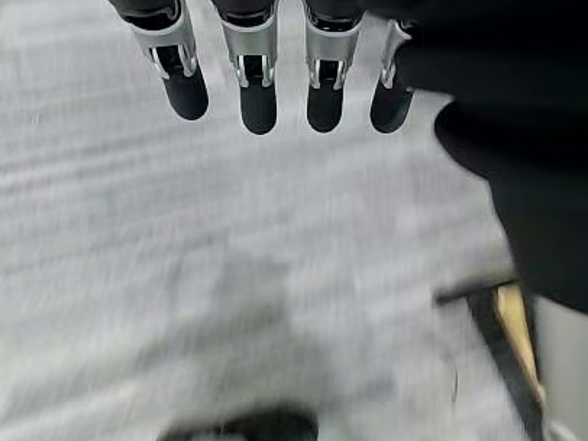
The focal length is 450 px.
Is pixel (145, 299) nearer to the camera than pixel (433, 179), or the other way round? pixel (145, 299)
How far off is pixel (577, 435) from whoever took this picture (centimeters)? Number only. 9.0
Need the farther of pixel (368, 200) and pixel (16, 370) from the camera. pixel (368, 200)
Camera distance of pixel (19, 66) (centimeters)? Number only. 58.9
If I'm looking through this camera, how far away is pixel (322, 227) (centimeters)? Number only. 60.4
